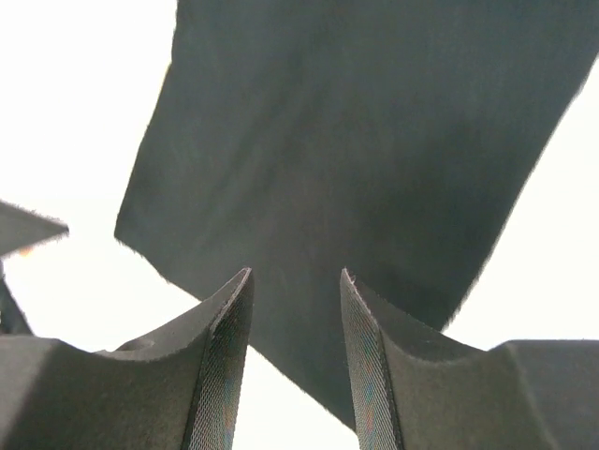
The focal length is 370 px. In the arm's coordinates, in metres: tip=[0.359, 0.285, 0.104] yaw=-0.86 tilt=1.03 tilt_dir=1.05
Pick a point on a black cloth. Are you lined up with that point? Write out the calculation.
Black cloth: at (325, 136)
Where the gripper would land if lowered vertically: (364, 270)
Gap right in the image ~ -0.023 m
Gap up in the image ~ 0.084 m
Image right, in the arm's axes = (cos(yaw), sin(yaw)) = (cos(-0.86), sin(-0.86)) = (0.652, -0.758)
Image up, in the arm's axes = (-sin(yaw), cos(yaw)) = (0.758, 0.652)
Move = gap right * image right + gap up * image up = -0.023 * (0.652, -0.758) + 0.084 * (0.758, 0.652) = (0.049, 0.072) m
Goal = tip + move = (0.359, 0.285) + (0.049, 0.072) = (0.408, 0.357) m
Distance to move = sqrt(0.049**2 + 0.072**2) = 0.087 m
Lined up (within 0.02 m)? 0.087 >= 0.02, so no
